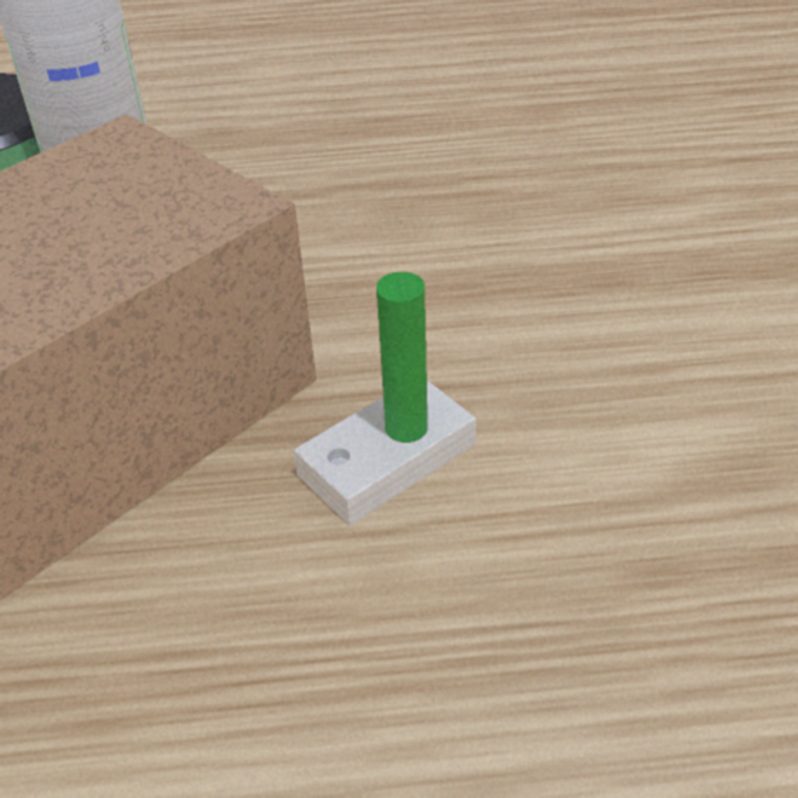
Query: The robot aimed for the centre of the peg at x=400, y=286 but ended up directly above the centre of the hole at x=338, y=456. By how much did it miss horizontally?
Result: 28 millimetres
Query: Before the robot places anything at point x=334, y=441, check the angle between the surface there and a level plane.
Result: 1 deg
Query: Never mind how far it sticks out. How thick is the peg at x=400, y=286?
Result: 16 millimetres
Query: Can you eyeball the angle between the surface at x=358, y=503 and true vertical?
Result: 1 deg
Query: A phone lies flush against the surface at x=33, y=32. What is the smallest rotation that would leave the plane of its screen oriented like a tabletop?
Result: 90 deg
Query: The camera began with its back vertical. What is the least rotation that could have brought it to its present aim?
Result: 44 deg
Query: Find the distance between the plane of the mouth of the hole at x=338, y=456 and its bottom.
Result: 5 millimetres
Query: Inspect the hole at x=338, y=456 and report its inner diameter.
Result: 8 millimetres
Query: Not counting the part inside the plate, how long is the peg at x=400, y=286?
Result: 65 millimetres
